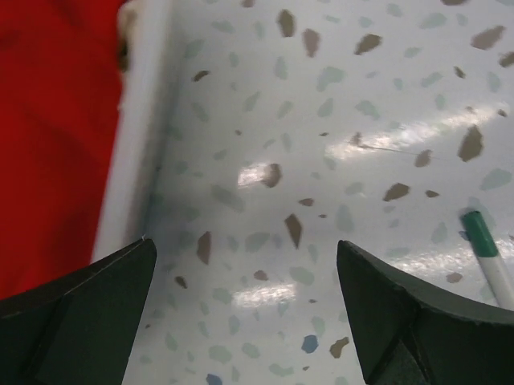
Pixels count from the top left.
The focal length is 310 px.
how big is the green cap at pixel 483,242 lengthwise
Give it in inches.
Roughly 1.2 inches
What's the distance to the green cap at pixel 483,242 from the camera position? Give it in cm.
Roughly 21.0 centimetres
